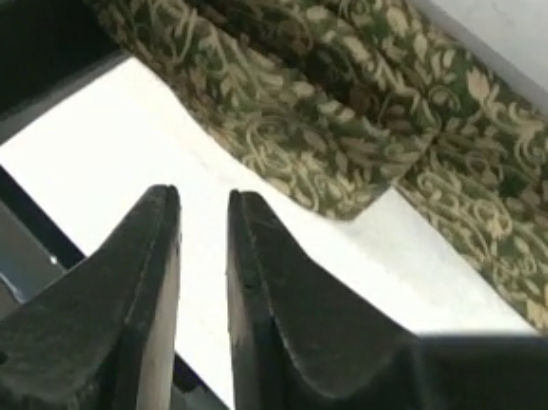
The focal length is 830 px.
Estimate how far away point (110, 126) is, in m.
0.26
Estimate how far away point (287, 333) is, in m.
0.08
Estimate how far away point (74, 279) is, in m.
0.10
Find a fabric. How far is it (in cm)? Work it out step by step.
Position in the image: (338, 93)
Edges: (294, 200), (438, 28)
Apparent size = √((438 − 294)² + (200 − 28)²) = 224 px
Actual size ≈ 4.1 cm
Distance from the camera = focal length × actual size ÷ apparent size = 830 × 4.1 ÷ 224 = 15.2 cm
